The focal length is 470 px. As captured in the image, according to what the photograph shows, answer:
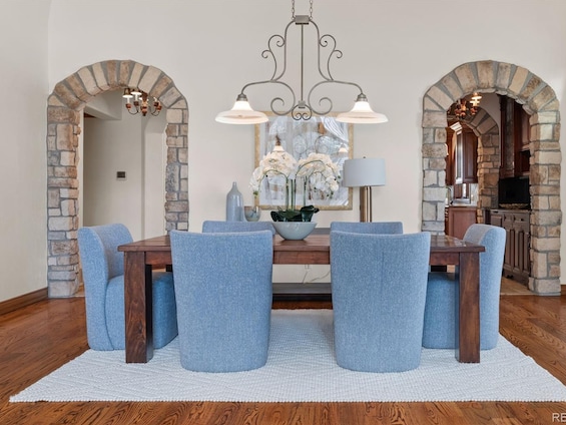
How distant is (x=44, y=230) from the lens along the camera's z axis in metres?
5.05

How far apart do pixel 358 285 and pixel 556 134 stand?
3.68 meters

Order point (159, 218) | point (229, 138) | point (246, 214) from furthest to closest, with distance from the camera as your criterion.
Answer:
1. point (159, 218)
2. point (229, 138)
3. point (246, 214)

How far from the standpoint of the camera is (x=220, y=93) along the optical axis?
198 inches

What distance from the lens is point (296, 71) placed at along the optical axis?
500 cm

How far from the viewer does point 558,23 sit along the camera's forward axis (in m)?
4.92

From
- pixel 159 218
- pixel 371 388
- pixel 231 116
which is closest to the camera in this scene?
pixel 371 388

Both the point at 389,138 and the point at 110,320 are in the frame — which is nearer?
the point at 110,320

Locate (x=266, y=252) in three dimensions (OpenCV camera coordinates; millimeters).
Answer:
(-85, 211, 2523)

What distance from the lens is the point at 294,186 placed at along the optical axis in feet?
10.4

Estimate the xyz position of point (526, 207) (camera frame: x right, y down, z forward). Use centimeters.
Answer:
(320, -6, 611)

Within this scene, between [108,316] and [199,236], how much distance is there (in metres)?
1.02

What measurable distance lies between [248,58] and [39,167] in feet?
8.03

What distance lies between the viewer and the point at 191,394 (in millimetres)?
2313

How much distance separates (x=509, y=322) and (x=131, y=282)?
2934 millimetres

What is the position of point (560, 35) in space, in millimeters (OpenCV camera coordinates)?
(2944, -1876, 4921)

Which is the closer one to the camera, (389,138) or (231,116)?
(231,116)

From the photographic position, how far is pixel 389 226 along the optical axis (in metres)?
3.46

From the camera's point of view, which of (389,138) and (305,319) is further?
(389,138)

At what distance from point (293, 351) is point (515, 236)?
397cm

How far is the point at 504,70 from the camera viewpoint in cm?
488

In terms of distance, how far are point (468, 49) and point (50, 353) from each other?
4.73 metres

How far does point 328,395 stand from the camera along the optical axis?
2274 millimetres
